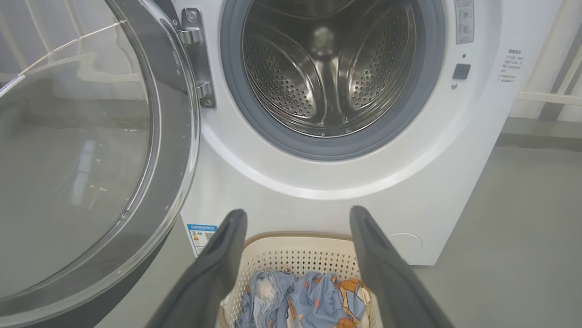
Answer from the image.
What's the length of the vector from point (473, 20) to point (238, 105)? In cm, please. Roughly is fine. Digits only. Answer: 37
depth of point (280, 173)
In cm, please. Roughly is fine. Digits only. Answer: 51
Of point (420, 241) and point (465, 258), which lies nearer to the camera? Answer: point (420, 241)
